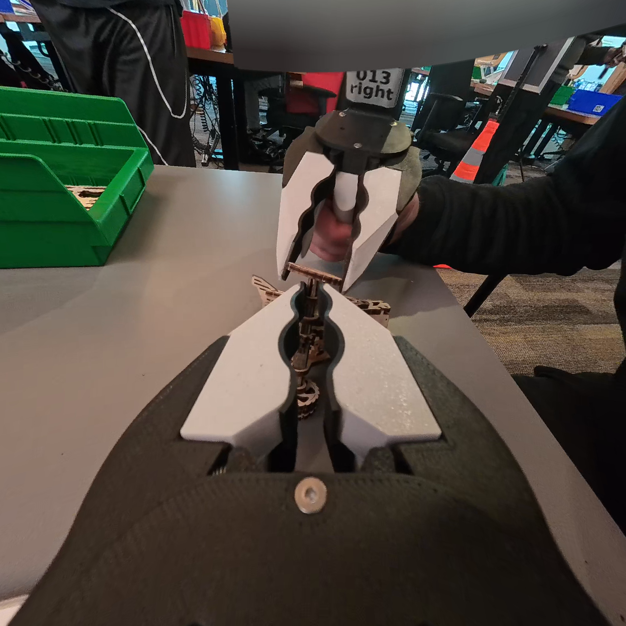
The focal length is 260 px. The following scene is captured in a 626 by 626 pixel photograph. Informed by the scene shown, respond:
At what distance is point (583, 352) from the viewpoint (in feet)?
4.011

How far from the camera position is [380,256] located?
0.331m

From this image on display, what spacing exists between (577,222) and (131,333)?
1.451ft

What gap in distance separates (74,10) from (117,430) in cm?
116.7

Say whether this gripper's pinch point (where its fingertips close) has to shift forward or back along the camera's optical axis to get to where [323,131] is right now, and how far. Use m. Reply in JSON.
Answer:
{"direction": "forward", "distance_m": 0.043}

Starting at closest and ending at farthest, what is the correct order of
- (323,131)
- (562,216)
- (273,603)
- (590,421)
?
(273,603)
(323,131)
(590,421)
(562,216)

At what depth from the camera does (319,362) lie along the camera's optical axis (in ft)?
0.645

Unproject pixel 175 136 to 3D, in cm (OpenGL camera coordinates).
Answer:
(-53.1, 68.1, -101.2)

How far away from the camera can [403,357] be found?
0.086 metres

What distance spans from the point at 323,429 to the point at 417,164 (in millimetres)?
196

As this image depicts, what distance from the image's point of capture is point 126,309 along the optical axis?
0.749ft

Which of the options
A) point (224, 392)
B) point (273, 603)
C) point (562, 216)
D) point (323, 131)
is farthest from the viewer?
point (562, 216)

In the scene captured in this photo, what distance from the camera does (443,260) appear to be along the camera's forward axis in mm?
303

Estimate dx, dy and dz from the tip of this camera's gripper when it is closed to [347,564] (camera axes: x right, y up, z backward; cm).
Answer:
(0.5, -5.5, 11.1)

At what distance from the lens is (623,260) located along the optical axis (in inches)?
8.57

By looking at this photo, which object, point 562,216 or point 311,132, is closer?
point 311,132

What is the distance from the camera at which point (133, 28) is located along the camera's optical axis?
0.765 meters

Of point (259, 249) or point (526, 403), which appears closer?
point (526, 403)

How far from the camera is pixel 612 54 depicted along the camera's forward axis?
5.816 feet

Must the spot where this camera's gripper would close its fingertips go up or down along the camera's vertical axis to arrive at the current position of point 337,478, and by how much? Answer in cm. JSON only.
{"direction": "down", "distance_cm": 4.8}

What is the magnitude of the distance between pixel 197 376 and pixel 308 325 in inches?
3.05

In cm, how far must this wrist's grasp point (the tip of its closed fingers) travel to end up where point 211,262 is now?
17.9

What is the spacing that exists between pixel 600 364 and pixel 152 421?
1754mm

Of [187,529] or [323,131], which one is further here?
[323,131]

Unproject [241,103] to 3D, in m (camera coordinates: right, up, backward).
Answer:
(-0.589, 1.714, -2.152)

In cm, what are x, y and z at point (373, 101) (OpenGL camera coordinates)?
(4.6, 16.1, -20.0)
